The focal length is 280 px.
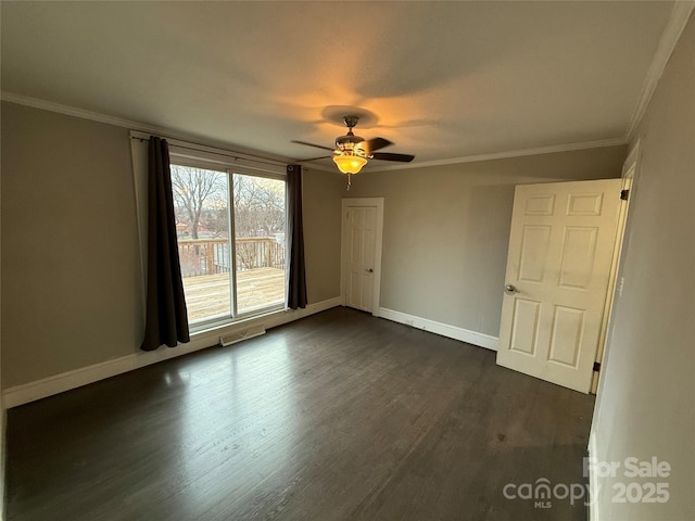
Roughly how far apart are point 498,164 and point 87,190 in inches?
165

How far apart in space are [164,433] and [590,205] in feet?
13.2

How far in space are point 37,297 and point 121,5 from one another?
239 cm

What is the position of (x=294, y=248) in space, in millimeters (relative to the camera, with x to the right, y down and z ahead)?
(-772, -183, 4145)

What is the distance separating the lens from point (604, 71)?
151cm

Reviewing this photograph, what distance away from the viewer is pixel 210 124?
101 inches

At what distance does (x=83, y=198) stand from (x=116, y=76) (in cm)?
128

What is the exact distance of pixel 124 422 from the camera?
2176mm

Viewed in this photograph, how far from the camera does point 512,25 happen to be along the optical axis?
118 centimetres

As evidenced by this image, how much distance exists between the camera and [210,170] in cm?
334

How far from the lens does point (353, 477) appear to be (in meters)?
1.76

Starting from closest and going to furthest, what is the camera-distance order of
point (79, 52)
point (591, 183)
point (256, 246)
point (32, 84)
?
point (79, 52) < point (32, 84) < point (591, 183) < point (256, 246)

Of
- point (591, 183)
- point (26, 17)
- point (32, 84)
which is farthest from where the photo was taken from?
point (591, 183)

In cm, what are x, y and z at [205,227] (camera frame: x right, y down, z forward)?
(-169, -39, 337)

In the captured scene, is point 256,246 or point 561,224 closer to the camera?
point 561,224

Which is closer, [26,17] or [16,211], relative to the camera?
[26,17]

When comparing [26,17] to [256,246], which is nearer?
[26,17]

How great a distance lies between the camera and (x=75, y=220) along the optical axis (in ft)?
7.99

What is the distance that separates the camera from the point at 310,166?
14.3ft

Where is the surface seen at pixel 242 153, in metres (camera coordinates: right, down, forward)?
(-1.30, -1.33, 3.52)

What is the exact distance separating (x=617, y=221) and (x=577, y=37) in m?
1.93

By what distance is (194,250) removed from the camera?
3309 millimetres

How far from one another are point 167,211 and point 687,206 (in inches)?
136
